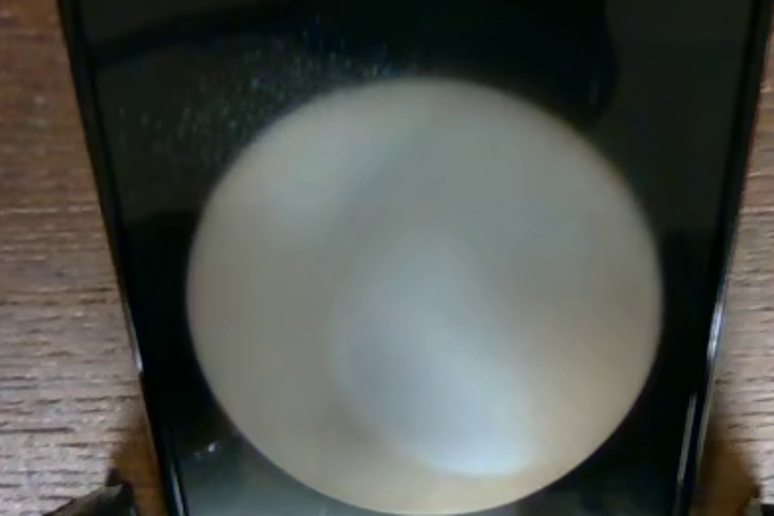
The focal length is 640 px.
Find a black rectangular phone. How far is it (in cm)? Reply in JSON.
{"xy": [215, 36], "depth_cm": 7.1}
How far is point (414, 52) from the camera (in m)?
0.071
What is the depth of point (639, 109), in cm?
7.3
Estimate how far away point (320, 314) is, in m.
0.081
